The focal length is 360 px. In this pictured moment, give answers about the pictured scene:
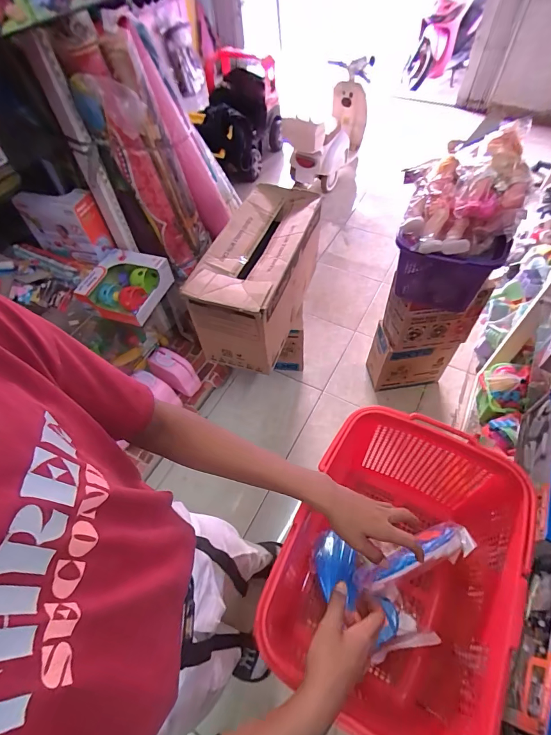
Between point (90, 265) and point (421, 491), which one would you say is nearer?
point (421, 491)

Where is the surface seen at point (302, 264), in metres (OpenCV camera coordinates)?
(0.101, -0.381, 1.342)

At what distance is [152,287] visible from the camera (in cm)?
127.0

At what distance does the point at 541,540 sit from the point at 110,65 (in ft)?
4.641

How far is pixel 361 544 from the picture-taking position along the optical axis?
462 millimetres

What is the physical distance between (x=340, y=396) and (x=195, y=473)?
679 millimetres

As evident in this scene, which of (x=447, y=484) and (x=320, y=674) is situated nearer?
(x=320, y=674)

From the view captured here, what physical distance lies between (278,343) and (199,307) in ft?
1.017

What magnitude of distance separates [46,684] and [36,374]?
0.181m

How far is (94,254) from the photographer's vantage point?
126.3 cm

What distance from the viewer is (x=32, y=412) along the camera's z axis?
0.777ft

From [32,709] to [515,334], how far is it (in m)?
1.531

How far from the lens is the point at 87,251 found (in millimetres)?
1262

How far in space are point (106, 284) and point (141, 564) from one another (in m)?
1.149

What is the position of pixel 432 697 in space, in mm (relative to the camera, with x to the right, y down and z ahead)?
(232, 487, 535)

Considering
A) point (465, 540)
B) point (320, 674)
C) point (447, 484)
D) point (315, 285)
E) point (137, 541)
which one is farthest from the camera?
point (315, 285)

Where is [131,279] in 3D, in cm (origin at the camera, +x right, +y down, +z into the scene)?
(-49.8, -30.4, 124.8)

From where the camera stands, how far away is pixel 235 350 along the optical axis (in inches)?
49.66

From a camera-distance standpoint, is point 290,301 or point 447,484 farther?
point 290,301

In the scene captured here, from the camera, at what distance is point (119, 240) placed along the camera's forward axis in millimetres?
1288

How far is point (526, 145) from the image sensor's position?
2176 mm

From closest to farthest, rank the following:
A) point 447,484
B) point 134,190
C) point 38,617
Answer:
point 38,617
point 447,484
point 134,190

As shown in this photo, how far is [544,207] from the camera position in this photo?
1668 mm
